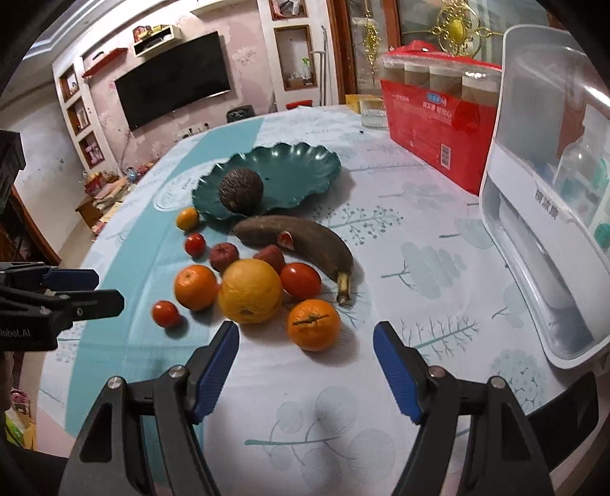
Q1. To grasp the orange seen at (314, 322), what opening width is needed? Answer in a sentence.
A1. It's about 3.9 cm across.

Q2. I'd like the distance from the camera to the orange seen at (314, 322). Answer in a sentence.
A2. I'd say 15.7 cm.

